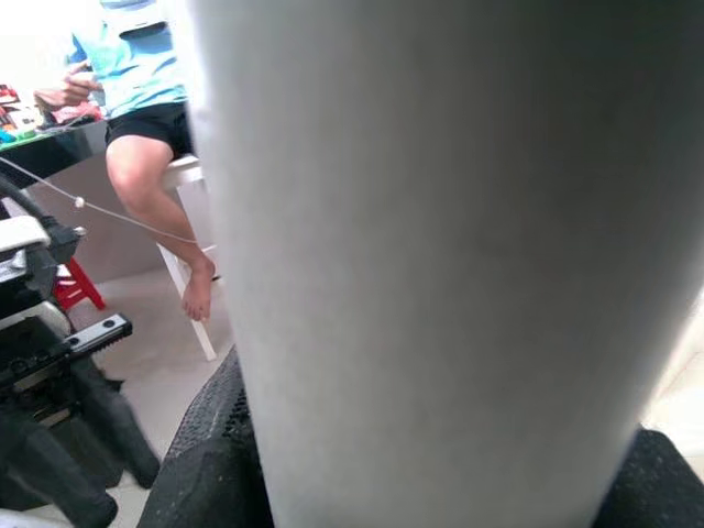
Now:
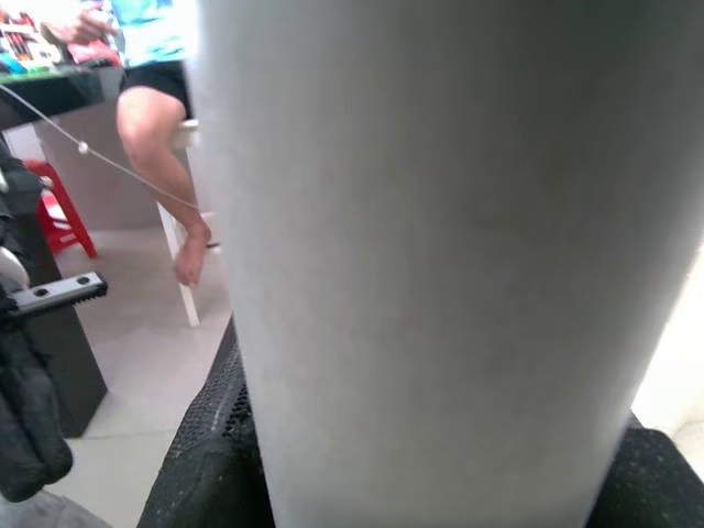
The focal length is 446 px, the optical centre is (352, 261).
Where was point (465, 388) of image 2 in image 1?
out of view
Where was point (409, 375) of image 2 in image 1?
out of view
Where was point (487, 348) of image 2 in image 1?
out of view
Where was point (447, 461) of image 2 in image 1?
out of view
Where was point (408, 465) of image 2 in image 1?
out of view
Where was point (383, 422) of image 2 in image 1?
out of view
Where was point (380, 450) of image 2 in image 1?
out of view
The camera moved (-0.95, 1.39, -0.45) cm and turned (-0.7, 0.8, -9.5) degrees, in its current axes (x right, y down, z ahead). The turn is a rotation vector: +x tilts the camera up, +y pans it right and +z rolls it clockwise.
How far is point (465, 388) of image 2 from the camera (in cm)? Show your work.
In image 1: out of view, so can't triangulate
Depth: about 5.0 cm
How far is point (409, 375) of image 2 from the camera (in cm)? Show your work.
In image 1: out of view, so can't triangulate
Depth: about 5.0 cm
